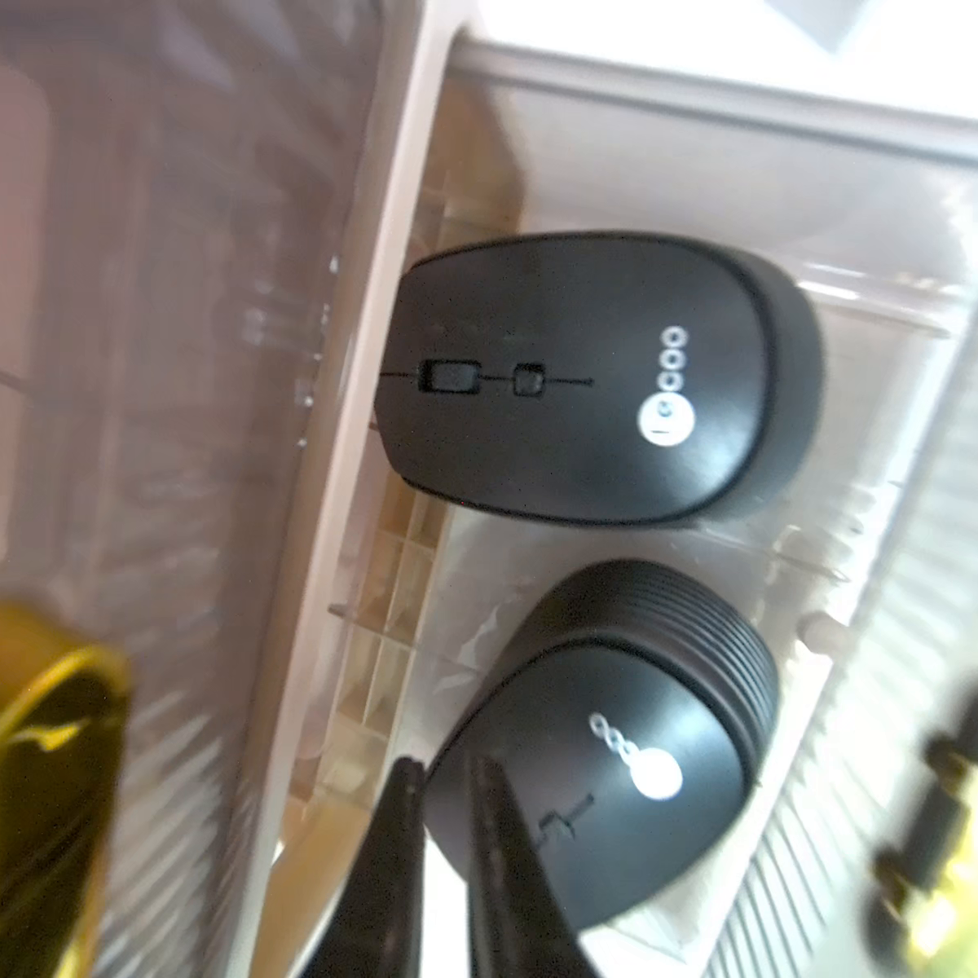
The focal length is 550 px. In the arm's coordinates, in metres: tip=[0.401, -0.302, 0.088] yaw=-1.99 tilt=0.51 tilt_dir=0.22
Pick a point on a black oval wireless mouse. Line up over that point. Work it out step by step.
Black oval wireless mouse: pixel (603, 378)
Spot straight below the gripper: (495, 686)
Offset right in the image ≈ 0.025 m
Offset up in the image ≈ 0.068 m
Image right, in the arm's axes = (cos(yaw), sin(yaw)) = (cos(-1.99), sin(-1.99)) = (-0.407, -0.913)
Image up, in the arm's axes = (-sin(yaw), cos(yaw)) = (0.913, -0.407)
Move = offset right × image right + offset up × image up = 0.025 × (-0.407, -0.913) + 0.068 × (0.913, -0.407) = (0.052, -0.051) m
Goal = tip + move = (0.401, -0.302) + (0.052, -0.051) = (0.453, -0.353) m
Length of the move = √(0.052² + (-0.051)²) = 0.073 m
Lined up before moving (within 0.02 m)? 0.073 ≥ 0.02, so no
